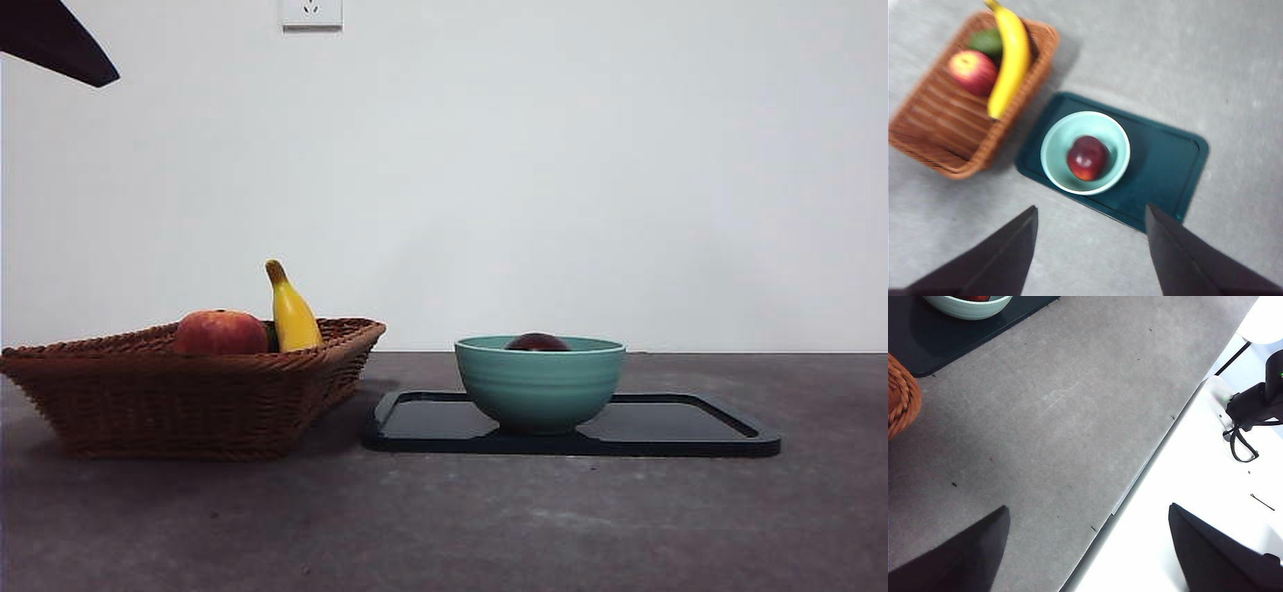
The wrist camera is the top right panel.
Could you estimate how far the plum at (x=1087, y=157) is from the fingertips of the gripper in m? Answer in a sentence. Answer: The gap from the gripper tips to the plum at (x=1087, y=157) is around 0.248 meters.
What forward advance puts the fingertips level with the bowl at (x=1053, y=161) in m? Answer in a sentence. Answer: Along the tool axis, the bowl at (x=1053, y=161) sits beyond the tool tip by 0.257 meters.
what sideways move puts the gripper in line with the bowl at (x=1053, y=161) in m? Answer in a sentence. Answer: Lining my fingers up with the bowl at (x=1053, y=161) takes a sideways move of 0.053 meters to the left.
